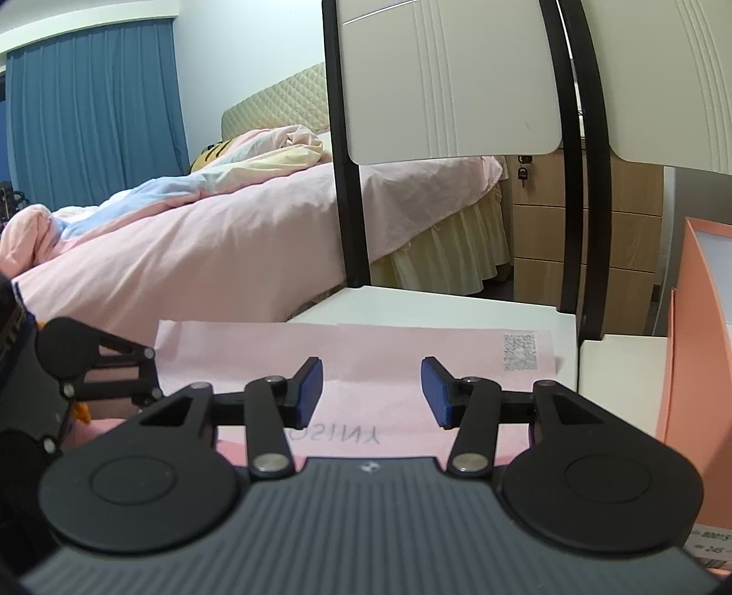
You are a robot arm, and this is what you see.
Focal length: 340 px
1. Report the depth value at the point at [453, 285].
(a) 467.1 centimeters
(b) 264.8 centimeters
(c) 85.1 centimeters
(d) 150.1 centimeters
c
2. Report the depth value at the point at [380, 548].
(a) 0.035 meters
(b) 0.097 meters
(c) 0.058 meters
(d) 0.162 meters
a
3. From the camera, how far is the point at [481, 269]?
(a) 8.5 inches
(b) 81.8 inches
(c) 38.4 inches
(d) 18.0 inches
c
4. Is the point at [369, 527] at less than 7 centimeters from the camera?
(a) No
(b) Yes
b
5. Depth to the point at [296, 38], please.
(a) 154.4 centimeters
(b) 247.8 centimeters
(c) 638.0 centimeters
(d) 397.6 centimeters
a
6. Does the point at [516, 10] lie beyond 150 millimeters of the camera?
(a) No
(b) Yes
b
